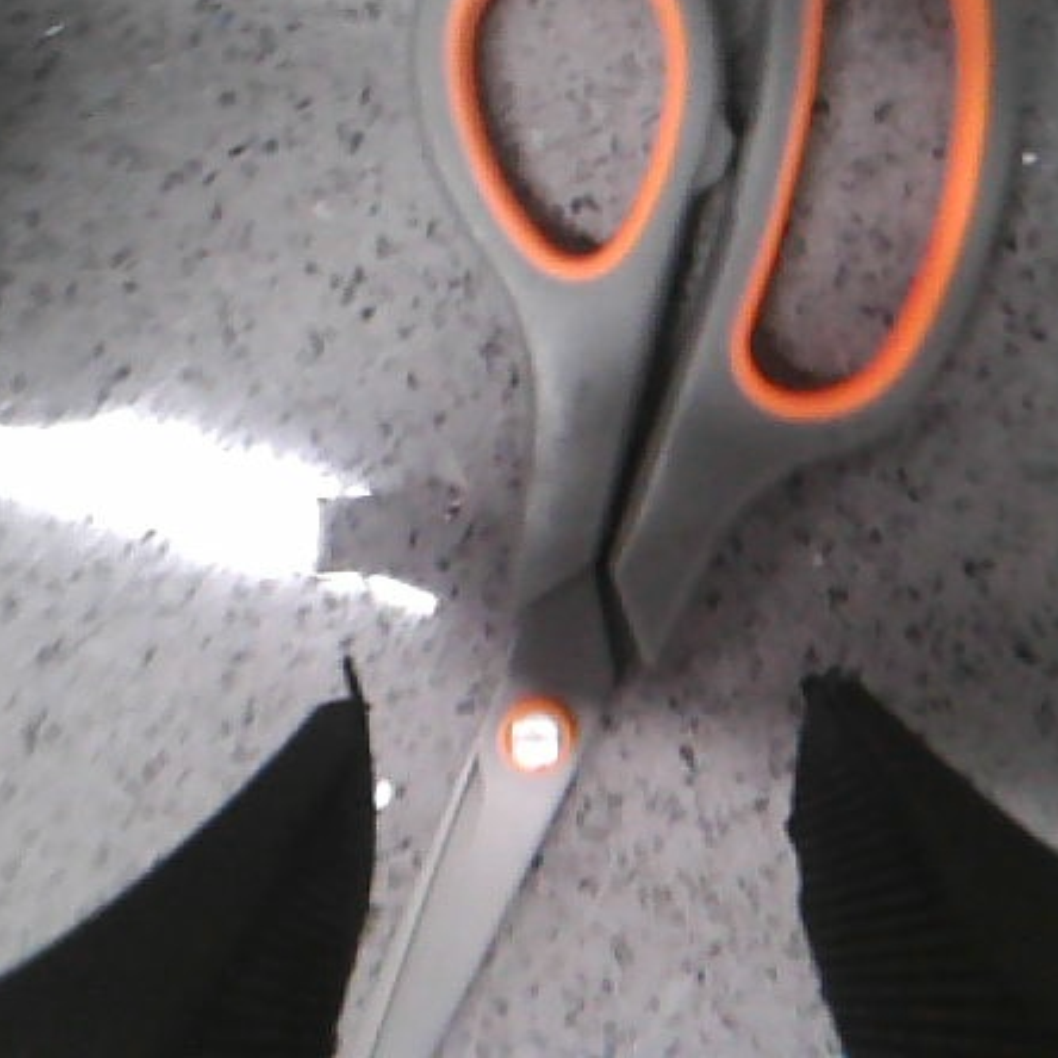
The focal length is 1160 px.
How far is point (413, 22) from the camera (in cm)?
15.0
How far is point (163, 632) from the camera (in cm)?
17.0
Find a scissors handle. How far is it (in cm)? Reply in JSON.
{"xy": [735, 432], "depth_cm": 15.3}
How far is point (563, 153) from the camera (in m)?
0.159
